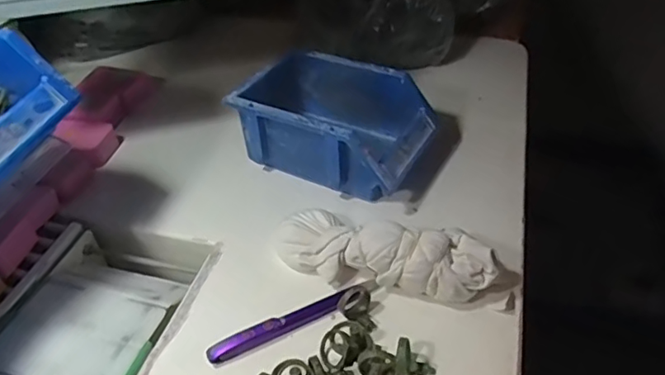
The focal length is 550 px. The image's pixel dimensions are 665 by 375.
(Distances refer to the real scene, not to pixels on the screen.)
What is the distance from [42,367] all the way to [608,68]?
1223mm

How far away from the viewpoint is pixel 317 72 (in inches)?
22.95

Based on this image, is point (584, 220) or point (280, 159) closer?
point (280, 159)

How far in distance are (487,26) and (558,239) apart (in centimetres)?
53.0

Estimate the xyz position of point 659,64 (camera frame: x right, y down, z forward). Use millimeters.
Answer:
(665, -251, 1124)

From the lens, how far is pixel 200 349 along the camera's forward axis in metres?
0.409

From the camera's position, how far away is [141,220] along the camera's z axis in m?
0.532

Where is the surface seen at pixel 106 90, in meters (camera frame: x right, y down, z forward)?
(-0.258, -0.111, 0.626)

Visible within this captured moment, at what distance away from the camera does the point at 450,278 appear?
0.413 m

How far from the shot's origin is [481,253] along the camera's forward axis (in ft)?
1.369

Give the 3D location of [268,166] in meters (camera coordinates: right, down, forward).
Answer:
(-0.066, -0.022, 0.565)

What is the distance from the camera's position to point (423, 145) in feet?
1.748

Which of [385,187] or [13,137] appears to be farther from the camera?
[385,187]

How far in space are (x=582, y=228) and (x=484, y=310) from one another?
0.793 m

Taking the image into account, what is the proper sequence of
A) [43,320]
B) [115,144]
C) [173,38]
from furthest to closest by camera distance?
[173,38]
[115,144]
[43,320]

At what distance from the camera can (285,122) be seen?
0.495m

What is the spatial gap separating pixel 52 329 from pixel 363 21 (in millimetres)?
442

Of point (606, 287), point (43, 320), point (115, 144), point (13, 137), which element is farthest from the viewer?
point (606, 287)

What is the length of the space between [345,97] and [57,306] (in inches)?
13.21

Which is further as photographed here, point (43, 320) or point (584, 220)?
point (584, 220)

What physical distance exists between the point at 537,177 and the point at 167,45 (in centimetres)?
79.0

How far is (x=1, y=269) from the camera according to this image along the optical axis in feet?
1.505

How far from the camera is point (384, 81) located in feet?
1.794
